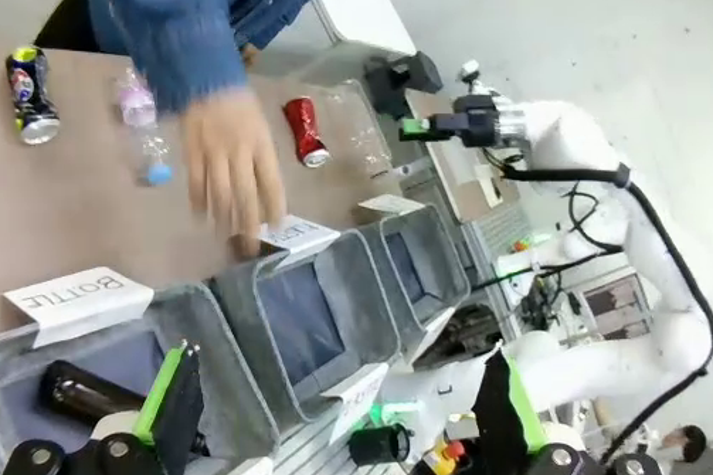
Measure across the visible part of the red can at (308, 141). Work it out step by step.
Physical size ≈ 13.4 cm
Opposite edges: (295, 100), (316, 166)
Apparent size = √((316 - 295)² + (166 - 100)²) = 69 px
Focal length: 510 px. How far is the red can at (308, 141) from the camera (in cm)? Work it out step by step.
Distance from the camera = focal length · physical size / apparent size = 510 · 13.4 / 69 = 99.0 cm
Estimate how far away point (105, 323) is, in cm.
49.9
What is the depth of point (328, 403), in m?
0.68
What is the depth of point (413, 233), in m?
1.15
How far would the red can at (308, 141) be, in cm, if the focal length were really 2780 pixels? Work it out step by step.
Distance from the camera = focal length · physical size / apparent size = 2780 · 13.4 / 69 = 539.9 cm
